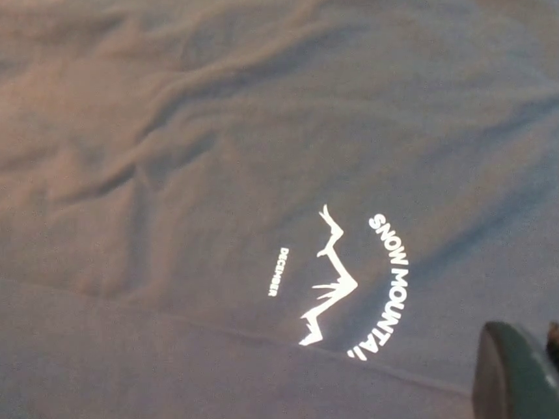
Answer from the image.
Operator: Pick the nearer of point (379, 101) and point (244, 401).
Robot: point (244, 401)
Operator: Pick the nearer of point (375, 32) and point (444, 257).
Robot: point (444, 257)
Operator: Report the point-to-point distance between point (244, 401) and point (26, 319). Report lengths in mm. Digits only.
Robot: 136
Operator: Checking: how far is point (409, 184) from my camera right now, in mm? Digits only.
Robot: 347
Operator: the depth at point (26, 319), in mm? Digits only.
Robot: 349
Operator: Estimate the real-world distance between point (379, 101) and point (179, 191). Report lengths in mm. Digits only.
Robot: 139
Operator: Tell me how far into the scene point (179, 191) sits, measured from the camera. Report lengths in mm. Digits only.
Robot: 367
